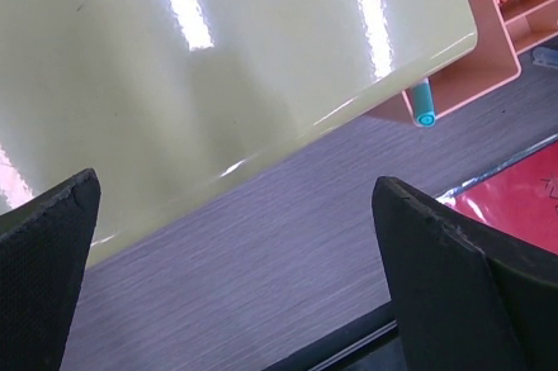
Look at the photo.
Drag the marker at (430, 117) horizontally toward the nearest side edge of the frame. Which of its sides is at the back, left or right?
Answer:
left
In the camera's view, shifting the gripper which way, right or left, would narrow the sideways gap to the marker at (430, 117)?
Answer:
right
